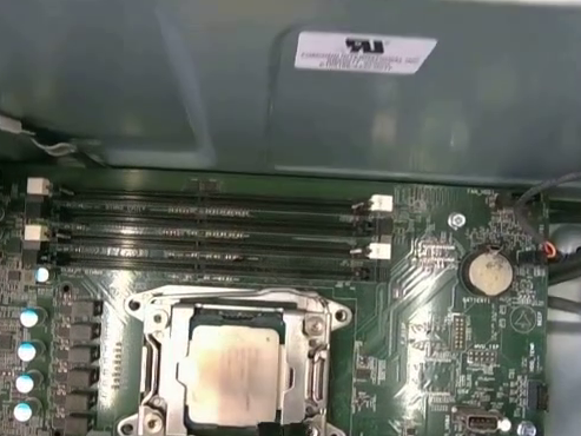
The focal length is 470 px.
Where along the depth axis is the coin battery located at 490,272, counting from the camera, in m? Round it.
Roughly 0.21 m from the viewpoint.
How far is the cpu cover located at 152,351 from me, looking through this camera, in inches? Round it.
Estimated at 8 in.
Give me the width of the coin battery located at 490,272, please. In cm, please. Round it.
About 2 cm.
